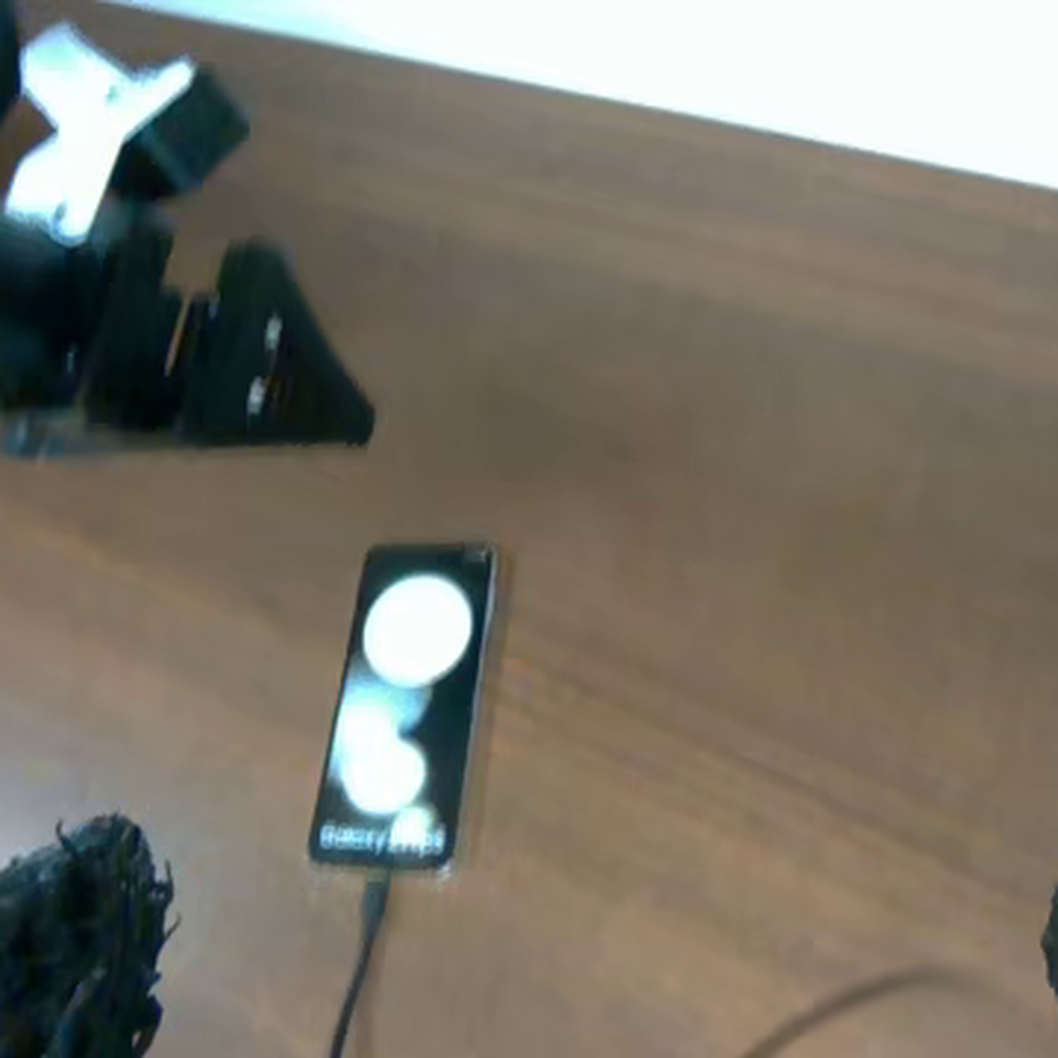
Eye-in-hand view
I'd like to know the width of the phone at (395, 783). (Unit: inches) Looks like 2.9in.
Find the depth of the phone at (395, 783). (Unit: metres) Estimated at 0.453m.
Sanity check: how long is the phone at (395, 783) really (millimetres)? Estimated 166mm.
